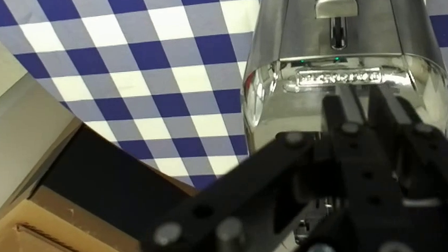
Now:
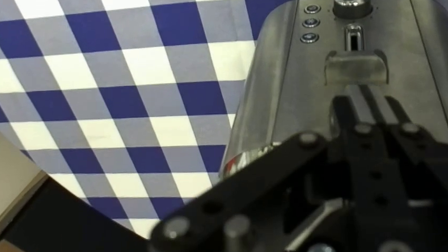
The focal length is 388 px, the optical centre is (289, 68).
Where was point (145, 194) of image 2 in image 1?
[168, 136]
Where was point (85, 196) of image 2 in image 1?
[116, 140]
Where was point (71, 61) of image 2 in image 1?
[105, 21]
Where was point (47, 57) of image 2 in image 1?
[84, 19]
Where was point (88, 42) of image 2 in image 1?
[119, 4]
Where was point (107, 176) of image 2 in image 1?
[135, 121]
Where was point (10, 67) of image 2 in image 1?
[52, 29]
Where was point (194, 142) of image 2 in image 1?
[209, 87]
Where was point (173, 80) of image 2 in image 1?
[191, 34]
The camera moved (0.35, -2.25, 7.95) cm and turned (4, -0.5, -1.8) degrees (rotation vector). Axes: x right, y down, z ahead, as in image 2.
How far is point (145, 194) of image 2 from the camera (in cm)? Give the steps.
Same point in image 1: (168, 136)
Lens distortion: small
Corrected for the turn = (168, 136) rotated by (-4, 0.5, 1.8) degrees = (167, 160)
Disparity in y = 160 - 194 = -34 px
Pixels from centre = 160 - 68 = 92 px
Depth = (focal length * move down - pixels from centre * move ahead) / disparity = (388 * (-2.25) - 92 * 7.95) / (-34) = (-873 - 731.4) / (-34) = -1604.4 / (-34) = 47.2 cm
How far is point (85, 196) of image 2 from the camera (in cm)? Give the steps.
Same point in image 1: (116, 140)
Lens distortion: small
Corrected for the turn = (116, 140) rotated by (-4, 0.5, 1.8) degrees = (115, 163)
Disparity in y = 163 - 196 = -33 px
Pixels from centre = 163 - 68 = 95 px
Depth = (focal length * move down - pixels from centre * move ahead) / disparity = (388 * (-2.25) - 95 * 7.95) / (-33) = (-873 - 755.25) / (-33) = -1628.25 / (-33) = 49.3 cm
